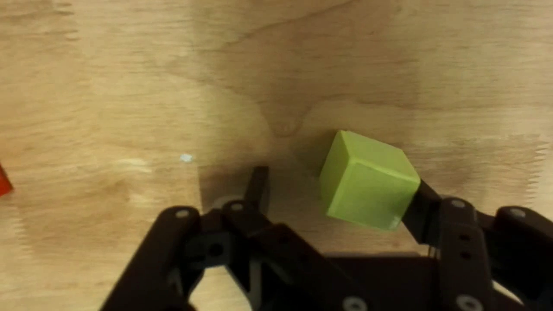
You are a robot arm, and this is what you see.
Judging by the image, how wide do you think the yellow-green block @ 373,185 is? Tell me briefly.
Edge to edge, the yellow-green block @ 373,185 spans 4.2 cm.

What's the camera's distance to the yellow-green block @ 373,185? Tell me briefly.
The camera sees the yellow-green block @ 373,185 at a depth of 12.9 cm.

